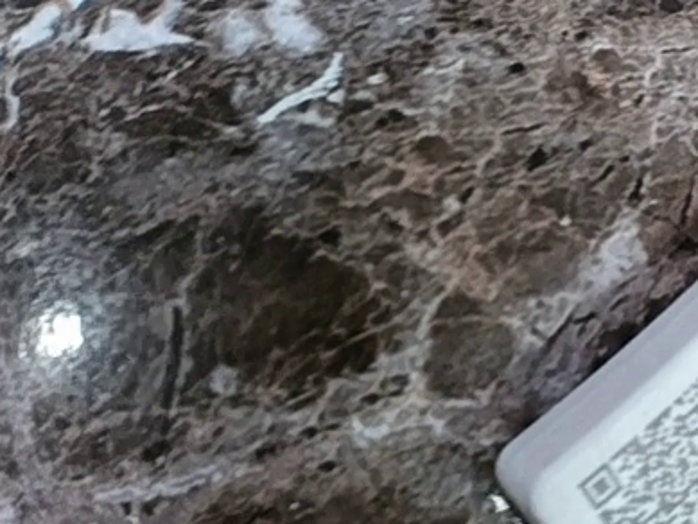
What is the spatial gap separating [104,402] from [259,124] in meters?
0.054

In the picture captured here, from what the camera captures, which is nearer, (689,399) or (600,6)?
(689,399)

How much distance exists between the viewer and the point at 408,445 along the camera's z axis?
3.90 inches

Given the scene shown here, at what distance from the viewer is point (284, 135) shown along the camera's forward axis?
0.339ft

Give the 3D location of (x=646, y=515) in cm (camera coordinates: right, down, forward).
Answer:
(4.3, 3.8, 7.7)

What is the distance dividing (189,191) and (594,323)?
7.4cm

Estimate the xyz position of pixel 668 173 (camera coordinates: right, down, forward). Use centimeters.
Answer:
(6.0, -1.7, 10.5)

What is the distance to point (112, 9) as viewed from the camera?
0.105 meters

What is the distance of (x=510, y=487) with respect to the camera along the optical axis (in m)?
0.086

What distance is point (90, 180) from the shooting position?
102 mm

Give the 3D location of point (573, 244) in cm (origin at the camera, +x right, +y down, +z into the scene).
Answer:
(3.9, -0.3, 10.3)

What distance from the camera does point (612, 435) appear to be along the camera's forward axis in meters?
0.078

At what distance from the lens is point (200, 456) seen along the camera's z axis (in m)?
0.098

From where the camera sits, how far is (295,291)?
10.1 centimetres

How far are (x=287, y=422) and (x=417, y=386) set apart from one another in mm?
22

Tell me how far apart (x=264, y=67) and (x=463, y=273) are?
0.164 feet

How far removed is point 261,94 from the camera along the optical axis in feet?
0.341

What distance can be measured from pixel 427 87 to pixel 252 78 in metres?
0.031

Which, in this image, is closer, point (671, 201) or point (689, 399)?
point (689, 399)

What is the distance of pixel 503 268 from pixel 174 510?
70 millimetres
